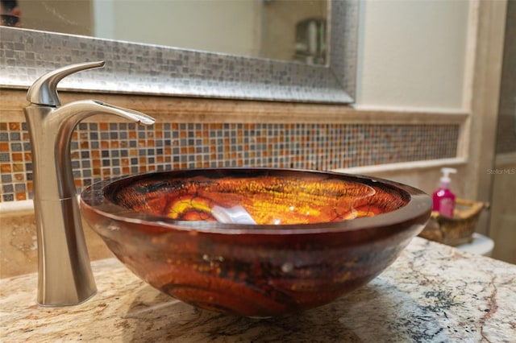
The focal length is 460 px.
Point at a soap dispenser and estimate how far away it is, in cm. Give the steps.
Pixel: (444, 195)
Edge pixels: (443, 215), (447, 168)
Apparent span = √((447 − 443)² + (215 − 168)²) = 47 px
Real span ≈ 13.3 cm
Depth = focal length × real span / apparent span = 460 × 13.3 / 47 = 130.2 cm
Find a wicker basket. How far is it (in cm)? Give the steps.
Pixel: (455, 225)
Edge pixels: (423, 237), (488, 205)
Apparent span = √((488 − 423)² + (237 − 205)²) = 72 px
Real span ≈ 20.1 cm
Depth = focal length × real span / apparent span = 460 × 20.1 / 72 = 128.4 cm
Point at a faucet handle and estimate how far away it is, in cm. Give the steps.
Pixel: (51, 82)
Edge pixels: (28, 100), (102, 60)
Apparent span = √((102 − 28)² + (100 − 60)²) = 84 px
Real span ≈ 11.5 cm
Depth = focal length × real span / apparent span = 460 × 11.5 / 84 = 63.0 cm
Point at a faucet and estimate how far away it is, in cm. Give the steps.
Pixel: (60, 187)
Edge pixels: (60, 305), (63, 68)
Apparent span = √((63 − 60)² + (305 − 68)²) = 237 px
Real span ≈ 33.1 cm
Depth = focal length × real span / apparent span = 460 × 33.1 / 237 = 64.2 cm
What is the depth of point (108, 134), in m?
0.827
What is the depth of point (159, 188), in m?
0.722
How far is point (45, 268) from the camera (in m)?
0.645
